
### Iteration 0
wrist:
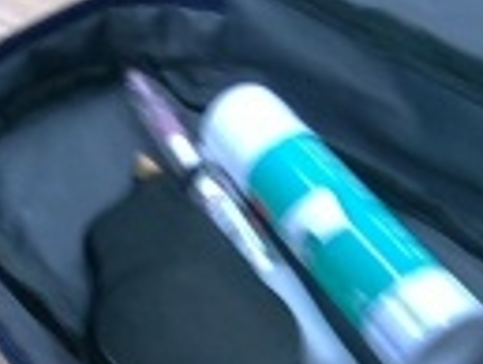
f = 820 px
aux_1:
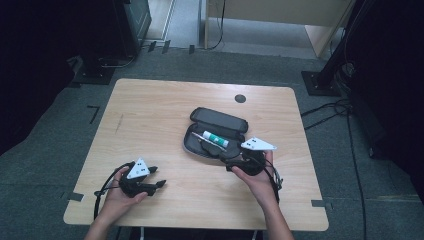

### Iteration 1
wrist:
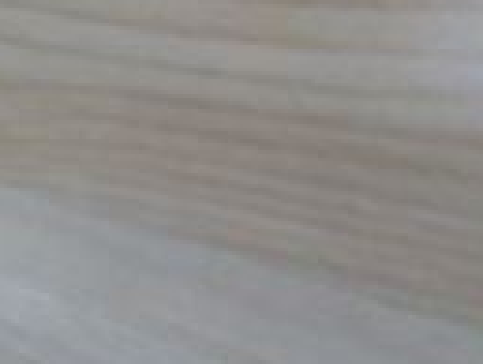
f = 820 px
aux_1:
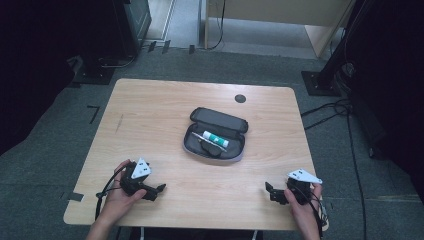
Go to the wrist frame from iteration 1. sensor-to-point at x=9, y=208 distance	13.6 cm
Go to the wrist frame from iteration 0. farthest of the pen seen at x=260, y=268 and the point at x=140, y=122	The point at x=140, y=122
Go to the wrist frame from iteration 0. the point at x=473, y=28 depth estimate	22.7 cm
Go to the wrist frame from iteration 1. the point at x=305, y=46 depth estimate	15.4 cm
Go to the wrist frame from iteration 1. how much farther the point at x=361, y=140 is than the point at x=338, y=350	2.1 cm
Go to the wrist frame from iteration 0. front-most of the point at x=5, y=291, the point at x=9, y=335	The point at x=9, y=335
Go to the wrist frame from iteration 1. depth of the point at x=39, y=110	14.7 cm
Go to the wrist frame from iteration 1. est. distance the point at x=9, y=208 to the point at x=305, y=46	6.1 cm
